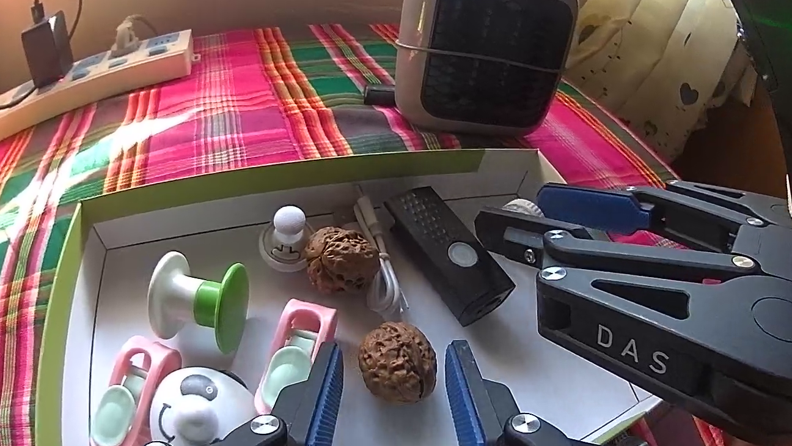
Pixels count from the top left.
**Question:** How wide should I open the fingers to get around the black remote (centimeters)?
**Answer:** Best guess: 2.8 cm.

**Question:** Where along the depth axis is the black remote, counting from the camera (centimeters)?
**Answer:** Roughly 15.5 cm from the viewpoint.

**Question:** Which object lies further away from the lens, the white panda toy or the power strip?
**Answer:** The power strip is more distant.

